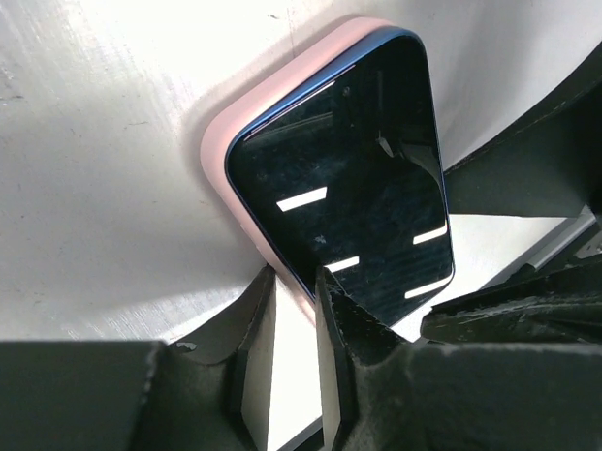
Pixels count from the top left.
Query: What distance is the spot at pixel (251,277) from the camera at (cm)? Reply in plain English.
Result: The spot at pixel (251,277) sits about 14.4 cm away.
Query: Let me know whether the spot at pixel (59,338) is farther from the camera than 20 cm. Yes or no?
Result: No.
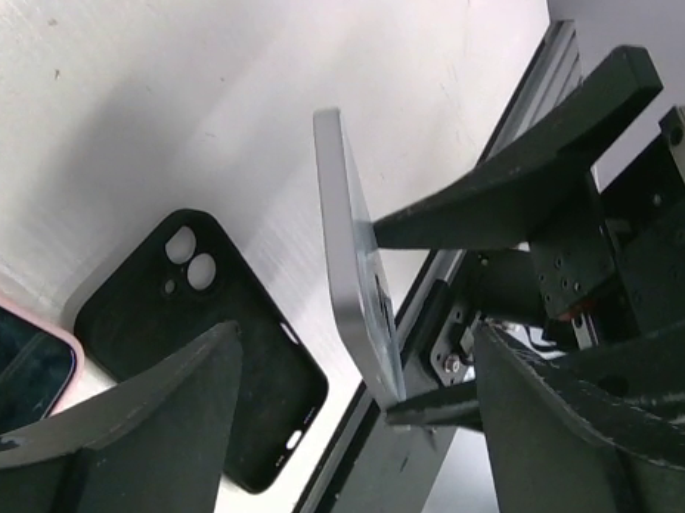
Query: What distance is the spot at pixel (663,276) from the camera at (cm)? Reply in plain English.
Result: The spot at pixel (663,276) sits about 18.3 cm away.
Query: Let me know whether the spot at pixel (127,498) is farther from the camera than 5 cm. Yes or no?
Result: Yes.
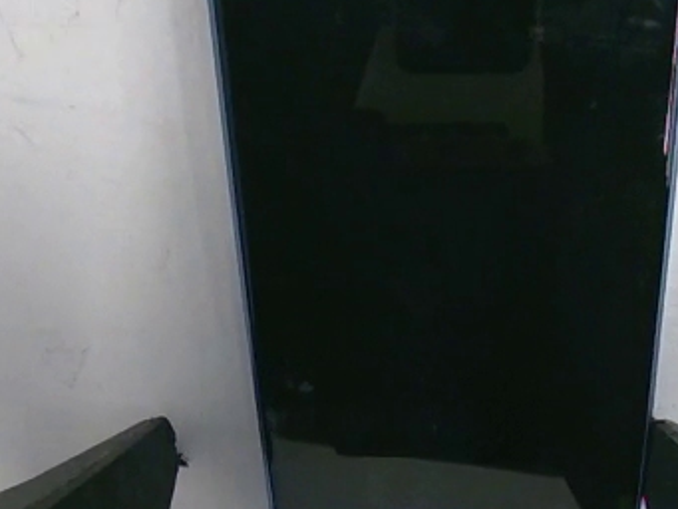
Query: What distance is the spot at pixel (203,410) from the camera at (cm)? Reply in plain English.
Result: The spot at pixel (203,410) sits about 14.7 cm away.
Query: Let me know whether the spot at pixel (428,410) is farther from the camera than 21 cm. Yes or no?
Result: No.
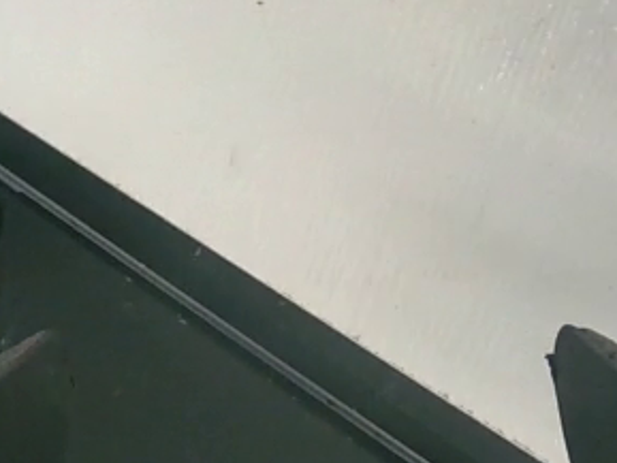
Query: What distance is the spot at pixel (97,438) from the camera at (cm)? Reply in plain English.
Result: The spot at pixel (97,438) sits about 43.5 cm away.
Query: Let me know whether the spot at pixel (56,60) is farther from the camera than 20 cm. Yes or no?
Result: Yes.
